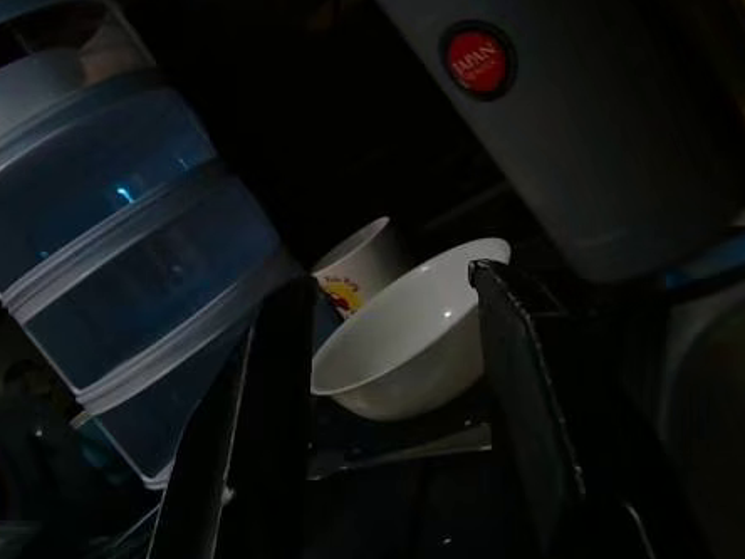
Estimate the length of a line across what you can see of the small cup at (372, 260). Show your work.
Physical size ≈ 7.6 cm
Edge pixels: (328, 292), (398, 242)
Size in the image = √((398 - 328)² + (292 - 242)²) = 86 px
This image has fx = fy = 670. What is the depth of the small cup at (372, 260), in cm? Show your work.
Depth = focal length · physical size / size in the image = 670 · 7.6 / 86 = 59.2 cm
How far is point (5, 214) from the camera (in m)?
0.607
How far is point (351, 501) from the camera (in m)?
0.372
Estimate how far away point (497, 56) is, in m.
0.378
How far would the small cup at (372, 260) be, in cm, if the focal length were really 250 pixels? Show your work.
Depth = focal length · physical size / size in the image = 250 · 7.6 / 86 = 22.1 cm
